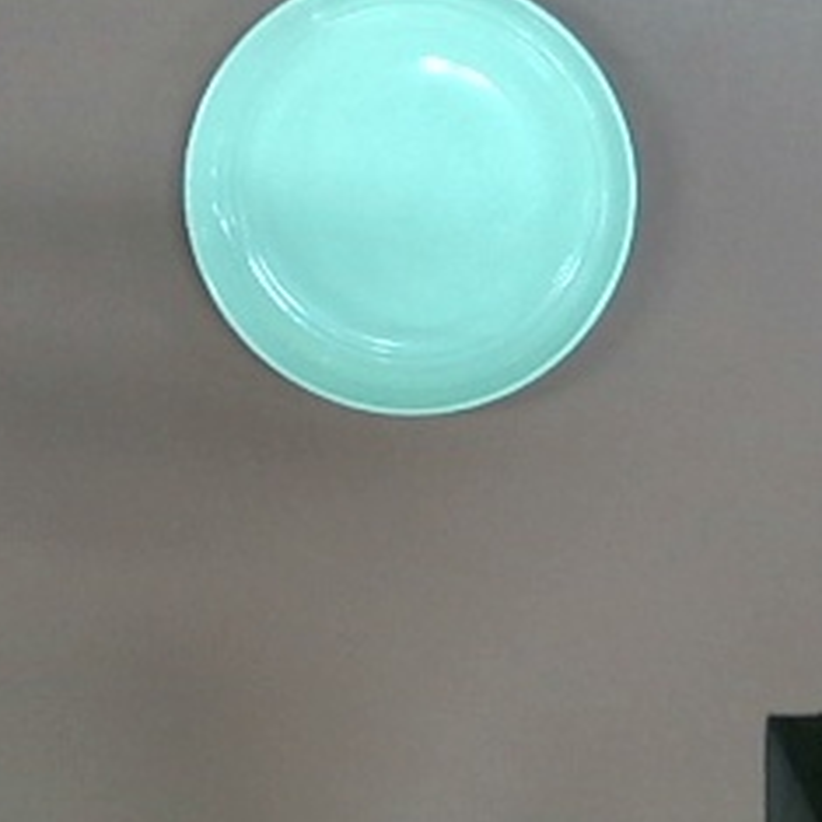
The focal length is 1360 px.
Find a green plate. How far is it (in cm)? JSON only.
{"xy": [407, 194], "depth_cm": 61.6}
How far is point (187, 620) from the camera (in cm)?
65.8
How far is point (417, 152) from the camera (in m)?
0.61
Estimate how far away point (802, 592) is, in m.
0.64
